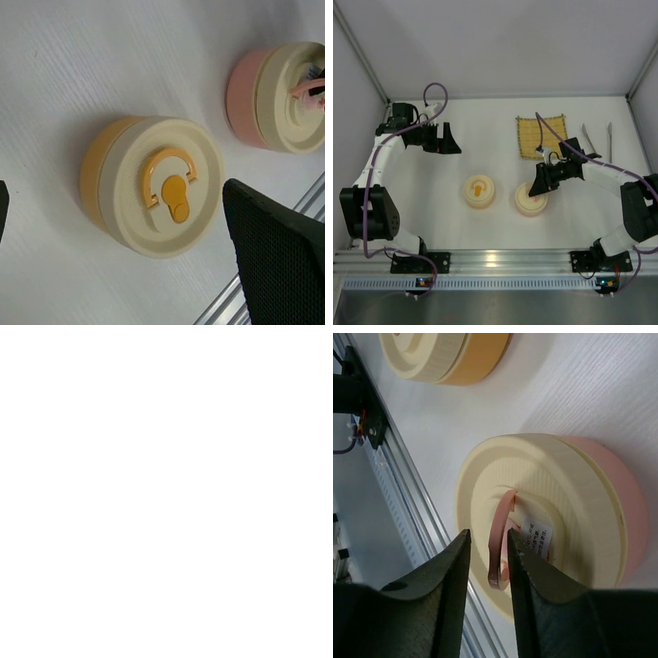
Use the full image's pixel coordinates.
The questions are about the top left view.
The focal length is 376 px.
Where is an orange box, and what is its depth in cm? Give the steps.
Position in the image: (152, 183)
Opposite edges: (143, 255), (157, 117)
Span in pixels = sqrt((157 - 143)^2 + (255 - 117)^2) = 139 px
Actual span: about 10.9 cm
Distance = focal length * actual span / span in pixels = 376 * 10.9 / 139 = 29.5 cm
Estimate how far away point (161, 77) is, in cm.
36.4
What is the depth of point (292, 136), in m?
0.386
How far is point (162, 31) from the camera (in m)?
0.360
